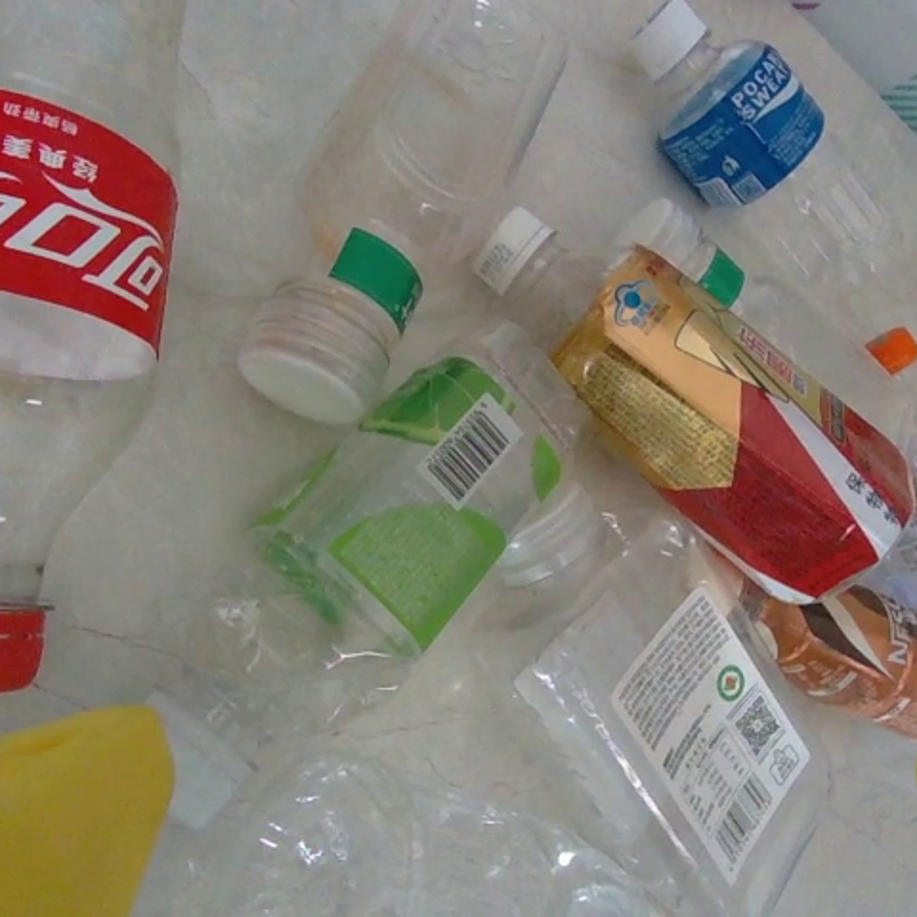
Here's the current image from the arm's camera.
Would sliding the red cola-labelled bottle located at 42,211 a little leftward in the image bring it nearer to the green-labelled bottle located at 415,514?

no

Which way, left or right in the image, would the red cola-labelled bottle located at 42,211 be shoved if the green-labelled bottle located at 415,514 were pushed straight into it?

left

